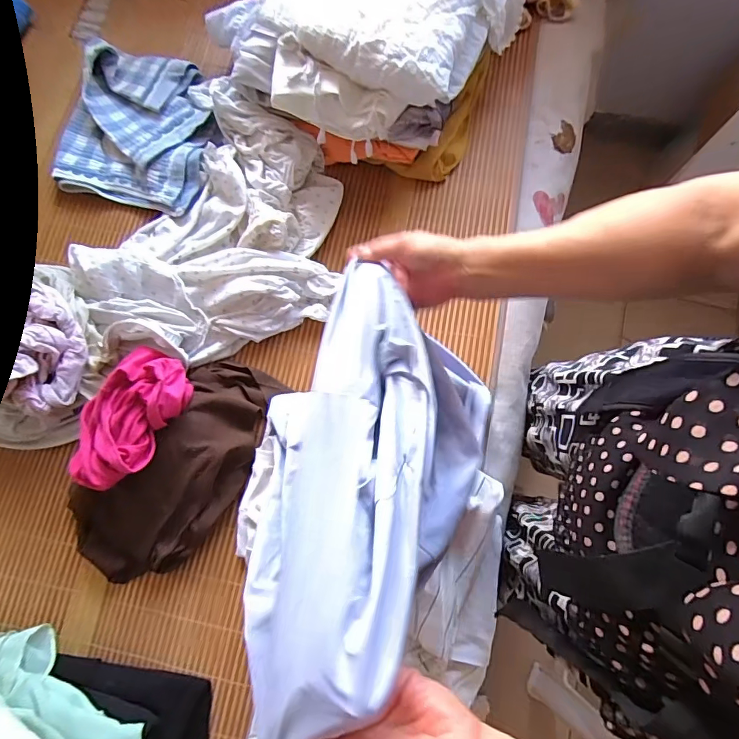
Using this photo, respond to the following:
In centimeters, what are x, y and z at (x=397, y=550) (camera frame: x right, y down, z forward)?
(2.0, 13.1, 32.4)

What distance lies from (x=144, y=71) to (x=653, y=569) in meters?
0.95

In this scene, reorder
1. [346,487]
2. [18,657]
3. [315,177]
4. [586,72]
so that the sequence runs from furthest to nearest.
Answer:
[586,72], [315,177], [18,657], [346,487]

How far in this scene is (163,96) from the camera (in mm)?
734

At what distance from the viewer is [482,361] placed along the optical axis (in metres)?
0.62

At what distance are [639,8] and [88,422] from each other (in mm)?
1258

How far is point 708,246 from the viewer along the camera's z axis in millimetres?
287

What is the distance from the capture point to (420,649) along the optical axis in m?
0.51

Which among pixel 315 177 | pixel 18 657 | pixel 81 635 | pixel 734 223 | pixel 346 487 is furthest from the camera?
pixel 315 177

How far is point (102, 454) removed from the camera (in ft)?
1.76

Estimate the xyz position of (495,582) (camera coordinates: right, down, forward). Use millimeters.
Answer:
(161, 271, 572)

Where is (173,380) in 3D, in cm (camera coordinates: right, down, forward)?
(-25.0, 1.4, 57.2)

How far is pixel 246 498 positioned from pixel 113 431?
0.18m

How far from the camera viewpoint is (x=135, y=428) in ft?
1.80

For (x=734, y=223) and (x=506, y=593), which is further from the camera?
(x=506, y=593)

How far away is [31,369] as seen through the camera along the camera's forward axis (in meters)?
0.56

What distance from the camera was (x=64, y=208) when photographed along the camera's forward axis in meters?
0.72

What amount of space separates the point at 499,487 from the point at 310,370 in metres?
0.30

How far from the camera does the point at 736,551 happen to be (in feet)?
0.57

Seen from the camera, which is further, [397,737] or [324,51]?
[324,51]

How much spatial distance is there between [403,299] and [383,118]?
1.124 feet

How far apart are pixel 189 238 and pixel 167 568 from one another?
0.46 m

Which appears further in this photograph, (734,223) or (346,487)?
(346,487)
